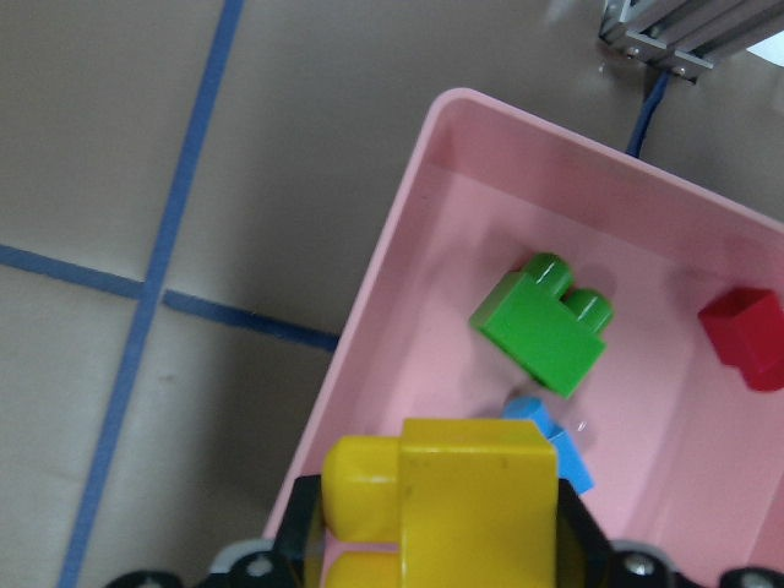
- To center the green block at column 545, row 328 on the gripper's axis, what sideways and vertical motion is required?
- 2.4 in right / 1.1 in up
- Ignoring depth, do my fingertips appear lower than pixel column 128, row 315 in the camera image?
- yes
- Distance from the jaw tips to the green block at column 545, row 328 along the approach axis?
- around 4.7 in
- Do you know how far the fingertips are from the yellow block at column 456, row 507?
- around 0.9 in
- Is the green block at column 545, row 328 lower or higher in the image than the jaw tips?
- higher
